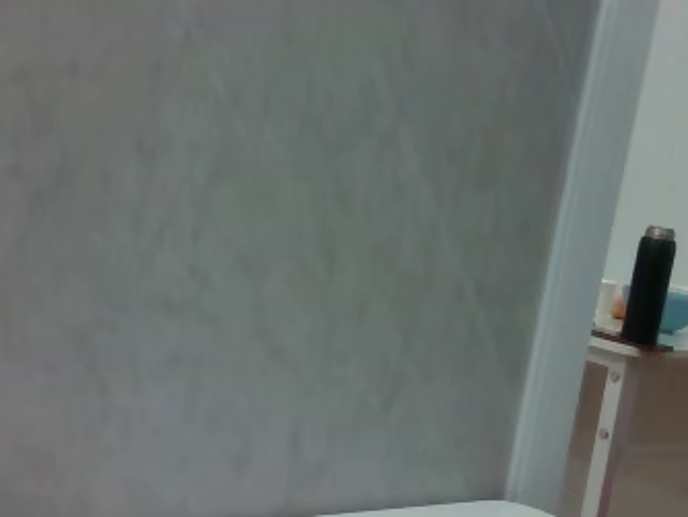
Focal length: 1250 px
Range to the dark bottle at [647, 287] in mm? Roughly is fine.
2141
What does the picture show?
A large grey mottled surface with a pale frame fills most of the view, with a black bottle and a blue bowl on a table at the right.
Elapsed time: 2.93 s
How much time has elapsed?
The elapsed time is 2.93 s.
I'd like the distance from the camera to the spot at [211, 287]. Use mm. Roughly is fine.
729
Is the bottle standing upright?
Yes, the bottle is standing upright.
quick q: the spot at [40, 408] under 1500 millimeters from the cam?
yes
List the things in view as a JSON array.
["grey wall or panel", "pale vertical frame", "black bottle", "blue bowl", "small orange object", "table with a white leg", "white surface at the bottom edge"]
